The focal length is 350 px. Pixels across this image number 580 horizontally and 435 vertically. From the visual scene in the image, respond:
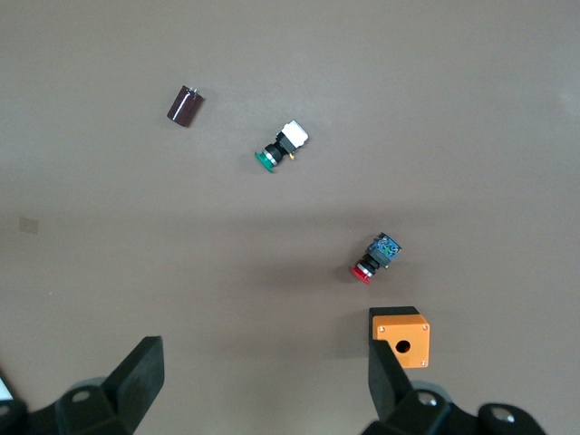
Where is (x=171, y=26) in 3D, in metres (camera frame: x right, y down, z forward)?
(-0.173, -0.276, 0.499)

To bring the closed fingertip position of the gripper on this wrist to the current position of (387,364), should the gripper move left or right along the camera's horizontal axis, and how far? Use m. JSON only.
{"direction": "right", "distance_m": 0.045}

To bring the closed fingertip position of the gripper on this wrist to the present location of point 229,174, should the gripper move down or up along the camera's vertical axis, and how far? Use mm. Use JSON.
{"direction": "up", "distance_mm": 128}

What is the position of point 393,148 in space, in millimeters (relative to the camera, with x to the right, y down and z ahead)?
(153, -106, 527)

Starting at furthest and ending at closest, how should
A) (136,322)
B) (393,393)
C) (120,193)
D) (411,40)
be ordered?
(136,322) → (120,193) → (411,40) → (393,393)

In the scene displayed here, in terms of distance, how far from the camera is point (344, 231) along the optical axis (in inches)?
21.68

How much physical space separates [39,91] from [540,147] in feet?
2.479

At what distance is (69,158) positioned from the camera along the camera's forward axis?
0.534m

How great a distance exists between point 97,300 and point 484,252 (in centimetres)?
63.4

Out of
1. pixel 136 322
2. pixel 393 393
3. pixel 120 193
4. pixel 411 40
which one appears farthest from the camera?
pixel 136 322

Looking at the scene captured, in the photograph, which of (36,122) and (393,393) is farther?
(36,122)

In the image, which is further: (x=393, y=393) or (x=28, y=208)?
(x=28, y=208)

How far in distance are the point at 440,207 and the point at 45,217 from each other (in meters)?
0.622

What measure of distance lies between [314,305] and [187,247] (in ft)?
0.738

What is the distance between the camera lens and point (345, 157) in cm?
53.0

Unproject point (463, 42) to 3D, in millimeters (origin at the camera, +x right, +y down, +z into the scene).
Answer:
(246, -254, 499)

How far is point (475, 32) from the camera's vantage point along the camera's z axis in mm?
496

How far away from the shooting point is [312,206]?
0.544 metres

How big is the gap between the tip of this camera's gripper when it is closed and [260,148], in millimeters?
403

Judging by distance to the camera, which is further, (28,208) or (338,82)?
(28,208)

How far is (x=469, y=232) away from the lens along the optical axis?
0.549m

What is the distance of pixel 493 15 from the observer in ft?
1.615

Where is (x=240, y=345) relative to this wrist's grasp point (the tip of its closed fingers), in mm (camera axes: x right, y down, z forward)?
(-76, 153, 424)

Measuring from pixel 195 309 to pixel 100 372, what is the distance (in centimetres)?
20.9

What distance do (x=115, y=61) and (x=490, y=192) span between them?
596 mm

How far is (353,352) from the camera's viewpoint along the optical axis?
588 millimetres

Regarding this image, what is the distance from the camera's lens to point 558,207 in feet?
1.773
